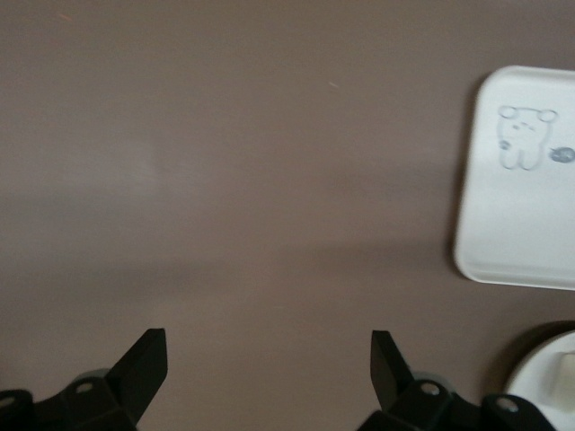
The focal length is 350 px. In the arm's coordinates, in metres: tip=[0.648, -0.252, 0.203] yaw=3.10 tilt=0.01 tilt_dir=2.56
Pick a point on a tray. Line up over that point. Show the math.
Tray: at (521, 180)
Spot straight below the gripper: (279, 259)
Offset right in the image ~ 0.251 m
Offset up in the image ~ 0.081 m
Image right, in the arm's axes = (cos(yaw), sin(yaw)) = (cos(3.10), sin(3.10)) = (-0.999, 0.042)
Image up, in the arm's axes = (-sin(yaw), cos(yaw)) = (-0.042, -0.999)
Move = offset right * image right + offset up * image up = 0.251 * (-0.999, 0.042) + 0.081 * (-0.042, -0.999) = (-0.254, -0.070) m
Goal = tip + move = (0.648, -0.252) + (-0.254, -0.070) = (0.394, -0.322) m
Distance to move = sqrt((-0.254)**2 + (-0.070)**2) = 0.263 m
Lined up before moving (within 0.02 m)? 0.263 >= 0.02, so no
